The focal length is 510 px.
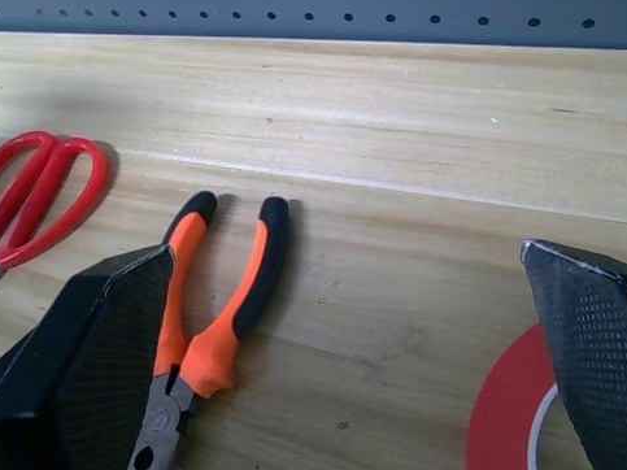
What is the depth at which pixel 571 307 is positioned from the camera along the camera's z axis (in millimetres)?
86

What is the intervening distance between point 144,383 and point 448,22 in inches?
10.76

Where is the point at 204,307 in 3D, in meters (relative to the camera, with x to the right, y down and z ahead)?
(-0.048, 0.032, 0.224)

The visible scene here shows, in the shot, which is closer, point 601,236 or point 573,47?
point 601,236

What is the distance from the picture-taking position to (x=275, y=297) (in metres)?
0.219

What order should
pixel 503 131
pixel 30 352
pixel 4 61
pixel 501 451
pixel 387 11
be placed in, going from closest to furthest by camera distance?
pixel 30 352
pixel 501 451
pixel 503 131
pixel 387 11
pixel 4 61

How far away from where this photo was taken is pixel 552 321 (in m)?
0.093

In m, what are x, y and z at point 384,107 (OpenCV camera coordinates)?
(0.038, -0.068, 0.269)

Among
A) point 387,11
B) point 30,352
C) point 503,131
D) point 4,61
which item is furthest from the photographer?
point 4,61

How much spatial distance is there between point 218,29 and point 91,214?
16.0 centimetres

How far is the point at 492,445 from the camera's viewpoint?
16.5cm

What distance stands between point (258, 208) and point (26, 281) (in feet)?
0.421

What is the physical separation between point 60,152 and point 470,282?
23.5 cm

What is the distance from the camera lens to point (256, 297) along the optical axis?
205 mm

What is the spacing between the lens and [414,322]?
0.203m

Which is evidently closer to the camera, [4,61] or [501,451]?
[501,451]

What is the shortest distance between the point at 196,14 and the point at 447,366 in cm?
28.4

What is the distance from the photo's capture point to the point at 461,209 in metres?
0.227

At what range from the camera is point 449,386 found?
0.187 meters

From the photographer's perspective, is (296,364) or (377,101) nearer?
(296,364)

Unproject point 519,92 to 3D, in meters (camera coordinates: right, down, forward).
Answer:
(0.102, -0.071, 0.254)

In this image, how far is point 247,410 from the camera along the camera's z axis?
0.198m

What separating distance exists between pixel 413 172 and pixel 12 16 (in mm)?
367
